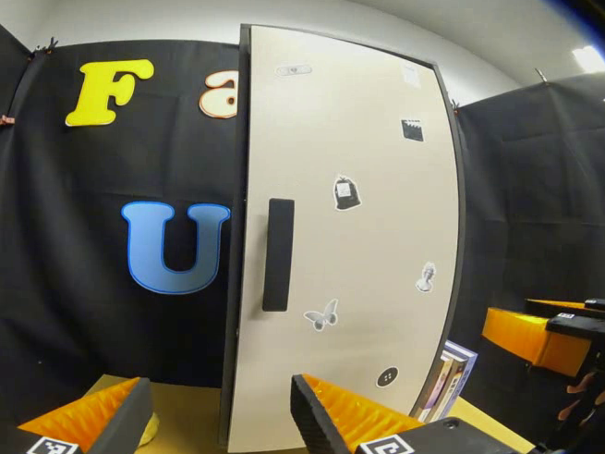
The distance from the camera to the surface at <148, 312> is 29.1in.
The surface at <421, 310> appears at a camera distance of 17.5in.
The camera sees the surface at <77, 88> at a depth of 26.6in.
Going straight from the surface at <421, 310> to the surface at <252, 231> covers 12.2in.
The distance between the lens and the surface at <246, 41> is 15.8in.
